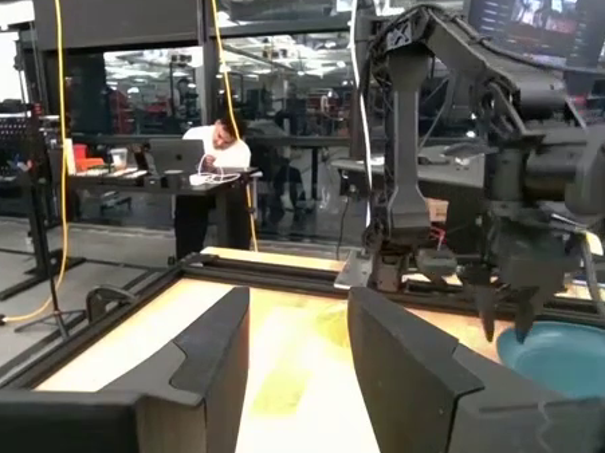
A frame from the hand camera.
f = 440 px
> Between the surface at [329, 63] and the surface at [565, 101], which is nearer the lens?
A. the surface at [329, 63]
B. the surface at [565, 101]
B. the surface at [565, 101]
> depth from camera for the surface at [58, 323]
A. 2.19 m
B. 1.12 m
A. 2.19 m
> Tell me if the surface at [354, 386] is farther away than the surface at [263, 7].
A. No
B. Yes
A. No
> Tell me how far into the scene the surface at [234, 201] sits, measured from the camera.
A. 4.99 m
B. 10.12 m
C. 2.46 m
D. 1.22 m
C. 2.46 m
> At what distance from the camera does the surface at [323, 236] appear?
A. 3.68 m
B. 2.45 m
A. 3.68 m
